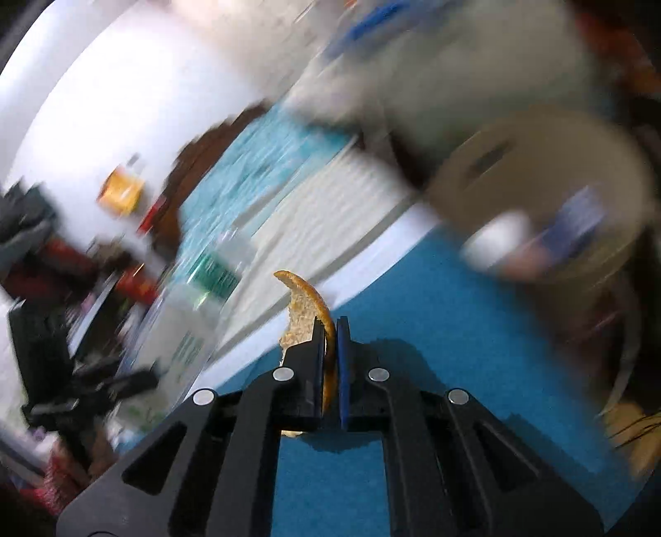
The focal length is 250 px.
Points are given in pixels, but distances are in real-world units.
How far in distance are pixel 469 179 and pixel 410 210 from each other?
107 millimetres

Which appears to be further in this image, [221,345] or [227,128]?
[227,128]

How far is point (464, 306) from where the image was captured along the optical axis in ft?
0.426

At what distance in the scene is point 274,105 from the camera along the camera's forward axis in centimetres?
206.1

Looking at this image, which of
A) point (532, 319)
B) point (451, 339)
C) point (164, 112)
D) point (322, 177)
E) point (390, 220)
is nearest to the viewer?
point (532, 319)

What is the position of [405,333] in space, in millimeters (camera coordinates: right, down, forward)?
(47, 42, 150)

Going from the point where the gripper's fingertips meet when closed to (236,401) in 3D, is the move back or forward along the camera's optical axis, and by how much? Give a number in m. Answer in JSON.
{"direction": "back", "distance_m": 0.059}

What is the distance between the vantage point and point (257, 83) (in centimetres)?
189.3

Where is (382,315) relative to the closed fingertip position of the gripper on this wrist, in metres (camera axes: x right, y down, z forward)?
(0.035, -0.002, 0.042)

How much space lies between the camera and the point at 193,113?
1.819 m

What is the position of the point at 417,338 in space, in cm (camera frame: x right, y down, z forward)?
(5.2, 4.4, 14.1)

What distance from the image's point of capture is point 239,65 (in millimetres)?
1718

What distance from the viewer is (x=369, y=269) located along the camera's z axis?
0.207m

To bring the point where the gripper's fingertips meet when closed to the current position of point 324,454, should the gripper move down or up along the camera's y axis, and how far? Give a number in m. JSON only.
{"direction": "down", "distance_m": 0.085}

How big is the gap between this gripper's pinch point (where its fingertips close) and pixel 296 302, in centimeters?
3.8

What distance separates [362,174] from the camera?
340 mm

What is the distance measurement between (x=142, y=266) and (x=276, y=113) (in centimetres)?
191.2

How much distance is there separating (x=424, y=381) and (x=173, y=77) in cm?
281.7

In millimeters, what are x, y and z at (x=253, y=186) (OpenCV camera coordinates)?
(-326, -336, 1024)

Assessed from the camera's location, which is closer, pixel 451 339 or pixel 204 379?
pixel 451 339

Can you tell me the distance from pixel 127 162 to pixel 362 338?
2.637m

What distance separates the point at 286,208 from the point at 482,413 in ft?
1.415

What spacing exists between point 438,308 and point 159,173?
2.551 m

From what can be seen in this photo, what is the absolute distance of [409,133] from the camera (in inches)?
17.18

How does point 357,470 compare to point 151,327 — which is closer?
point 357,470

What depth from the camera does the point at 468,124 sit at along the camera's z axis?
0.994 ft

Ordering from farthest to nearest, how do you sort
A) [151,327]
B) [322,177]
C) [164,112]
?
[164,112] > [322,177] > [151,327]
